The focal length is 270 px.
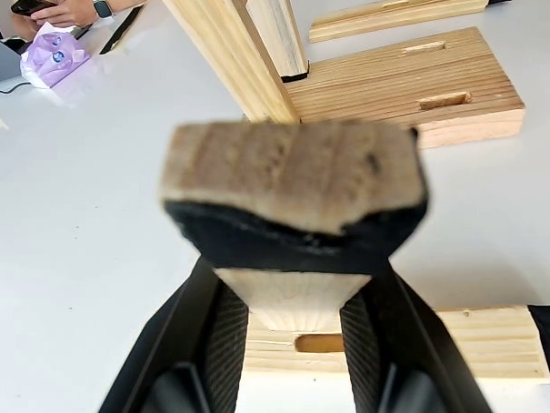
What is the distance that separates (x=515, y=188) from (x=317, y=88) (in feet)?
0.629

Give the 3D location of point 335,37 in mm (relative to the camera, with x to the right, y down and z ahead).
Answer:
(81, -226, 382)

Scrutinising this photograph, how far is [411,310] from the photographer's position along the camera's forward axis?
0.197ft

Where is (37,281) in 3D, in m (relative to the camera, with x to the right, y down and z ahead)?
(-0.228, 0.072, 0.269)

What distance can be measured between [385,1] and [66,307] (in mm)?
488

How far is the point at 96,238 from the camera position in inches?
11.03

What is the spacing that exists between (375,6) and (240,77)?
278 mm

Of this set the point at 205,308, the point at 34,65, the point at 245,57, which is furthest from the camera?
the point at 34,65

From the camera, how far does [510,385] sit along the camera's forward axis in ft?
0.393

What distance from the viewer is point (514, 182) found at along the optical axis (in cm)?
18.7

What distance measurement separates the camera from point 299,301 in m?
0.064

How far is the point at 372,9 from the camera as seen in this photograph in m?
0.362

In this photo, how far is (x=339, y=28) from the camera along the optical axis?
0.373 meters

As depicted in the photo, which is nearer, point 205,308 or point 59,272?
point 205,308

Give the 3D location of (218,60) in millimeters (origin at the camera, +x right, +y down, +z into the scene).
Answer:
(-37, -95, 188)

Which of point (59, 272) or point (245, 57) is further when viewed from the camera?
point (59, 272)

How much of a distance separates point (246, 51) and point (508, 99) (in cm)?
19.5

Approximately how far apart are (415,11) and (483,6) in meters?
0.073

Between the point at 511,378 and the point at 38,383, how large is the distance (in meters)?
0.301

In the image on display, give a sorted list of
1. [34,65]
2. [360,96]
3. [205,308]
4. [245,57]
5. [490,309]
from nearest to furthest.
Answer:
1. [205,308]
2. [490,309]
3. [245,57]
4. [360,96]
5. [34,65]

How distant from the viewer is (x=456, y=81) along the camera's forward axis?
23.3 centimetres

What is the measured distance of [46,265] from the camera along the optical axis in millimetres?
279

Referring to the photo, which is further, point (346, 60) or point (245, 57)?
point (346, 60)
